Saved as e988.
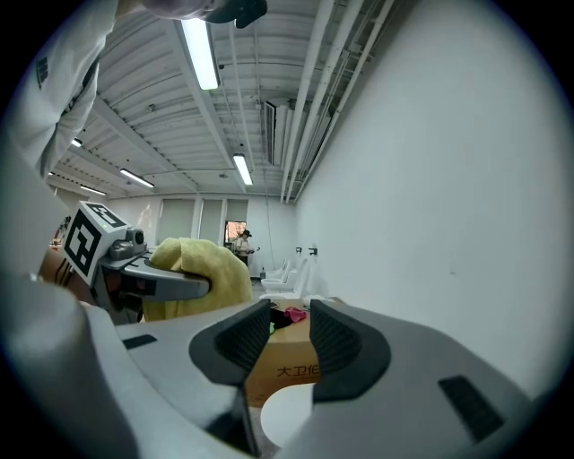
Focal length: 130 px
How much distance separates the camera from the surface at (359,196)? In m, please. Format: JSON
{"result_m": 1.01}
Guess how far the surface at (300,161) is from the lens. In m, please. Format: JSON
{"result_m": 2.07}
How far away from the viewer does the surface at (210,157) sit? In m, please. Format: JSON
{"result_m": 2.42}
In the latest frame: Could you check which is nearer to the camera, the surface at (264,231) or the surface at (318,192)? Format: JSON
{"result": "surface at (318,192)"}
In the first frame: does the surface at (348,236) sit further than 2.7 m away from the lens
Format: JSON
{"result": false}
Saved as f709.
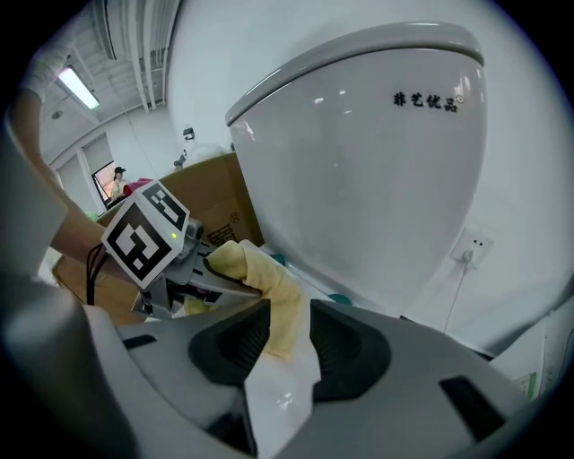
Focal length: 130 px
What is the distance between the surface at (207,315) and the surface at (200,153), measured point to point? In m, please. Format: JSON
{"result_m": 0.56}
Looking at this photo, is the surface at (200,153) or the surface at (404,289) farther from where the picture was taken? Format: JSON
{"result": "surface at (200,153)"}
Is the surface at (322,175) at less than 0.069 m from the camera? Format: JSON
{"result": false}
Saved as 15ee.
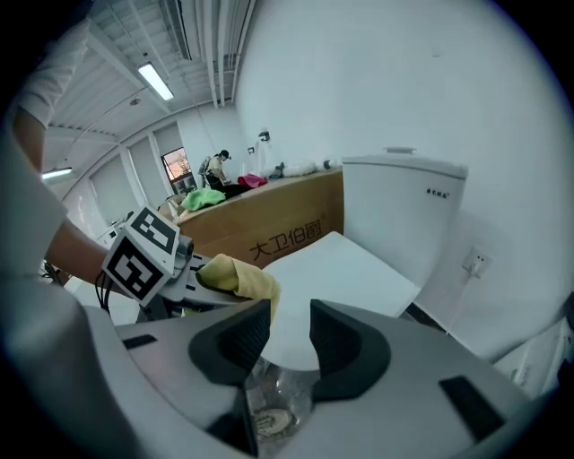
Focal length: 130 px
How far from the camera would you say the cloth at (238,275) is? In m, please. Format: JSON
{"result_m": 0.17}
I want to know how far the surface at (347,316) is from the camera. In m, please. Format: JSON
{"result_m": 0.07}
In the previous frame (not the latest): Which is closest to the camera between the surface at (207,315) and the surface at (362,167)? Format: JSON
{"result": "surface at (207,315)"}
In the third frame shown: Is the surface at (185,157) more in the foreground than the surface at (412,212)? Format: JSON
{"result": false}
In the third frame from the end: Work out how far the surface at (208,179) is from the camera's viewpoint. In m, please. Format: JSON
{"result_m": 3.40}
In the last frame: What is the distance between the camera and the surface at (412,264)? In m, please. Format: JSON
{"result_m": 0.29}
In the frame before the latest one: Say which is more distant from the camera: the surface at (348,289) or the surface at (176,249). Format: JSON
{"result": "surface at (348,289)"}
